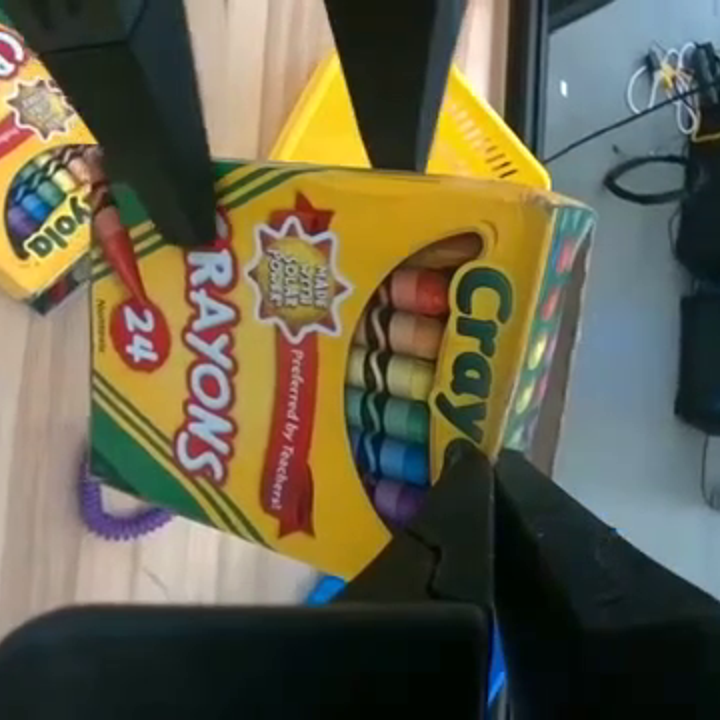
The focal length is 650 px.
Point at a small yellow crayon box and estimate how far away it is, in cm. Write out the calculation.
Pixel: (335, 343)
Opposite edges: (254, 538), (365, 171)
Apparent span = sqrt((365 - 254)^2 + (538 - 171)^2) = 383 px
Actual span ≈ 7.1 cm
Distance = focal length * actual span / apparent span = 650 * 7.1 / 383 = 12.0 cm
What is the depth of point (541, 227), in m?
0.09
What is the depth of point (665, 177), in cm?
222.8
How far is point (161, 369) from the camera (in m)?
0.12
